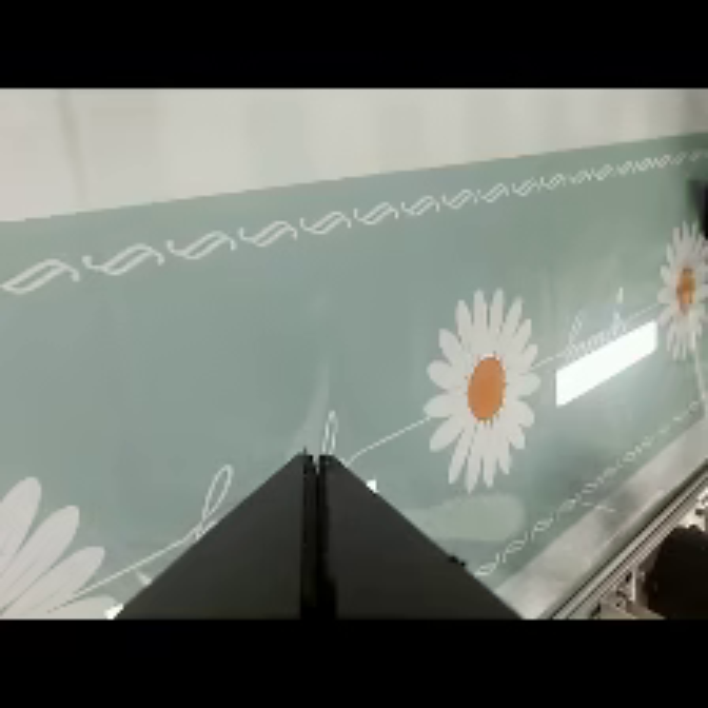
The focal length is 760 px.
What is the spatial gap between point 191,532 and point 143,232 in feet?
0.393

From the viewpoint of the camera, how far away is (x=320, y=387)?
13.80 inches

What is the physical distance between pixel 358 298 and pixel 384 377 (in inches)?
1.74

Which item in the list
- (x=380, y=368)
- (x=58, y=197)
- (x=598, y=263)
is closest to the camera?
(x=58, y=197)

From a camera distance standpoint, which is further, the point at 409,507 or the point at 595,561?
the point at 595,561

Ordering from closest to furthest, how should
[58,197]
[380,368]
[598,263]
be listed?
1. [58,197]
2. [380,368]
3. [598,263]

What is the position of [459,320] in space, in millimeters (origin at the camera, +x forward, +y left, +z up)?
(421, -72, 25)

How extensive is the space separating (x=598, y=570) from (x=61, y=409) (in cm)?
45.2

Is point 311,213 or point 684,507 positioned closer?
point 311,213

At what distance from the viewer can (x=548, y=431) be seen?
0.500 m

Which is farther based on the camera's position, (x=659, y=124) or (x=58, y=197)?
(x=659, y=124)

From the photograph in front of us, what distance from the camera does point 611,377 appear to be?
558mm

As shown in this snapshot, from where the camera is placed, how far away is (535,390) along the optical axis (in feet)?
1.587

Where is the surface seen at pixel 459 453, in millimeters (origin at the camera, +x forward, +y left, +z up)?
(432, -74, -50)

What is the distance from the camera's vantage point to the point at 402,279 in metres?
0.384

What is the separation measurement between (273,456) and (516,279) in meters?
0.207

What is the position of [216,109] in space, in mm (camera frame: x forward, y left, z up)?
(297, 44, 101)

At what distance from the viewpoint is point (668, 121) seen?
590 mm

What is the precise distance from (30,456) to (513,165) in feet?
1.044

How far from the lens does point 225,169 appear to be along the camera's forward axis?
0.303 m

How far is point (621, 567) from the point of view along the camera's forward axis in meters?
0.598

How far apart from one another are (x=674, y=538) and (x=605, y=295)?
249 mm

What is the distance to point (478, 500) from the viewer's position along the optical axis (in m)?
0.449
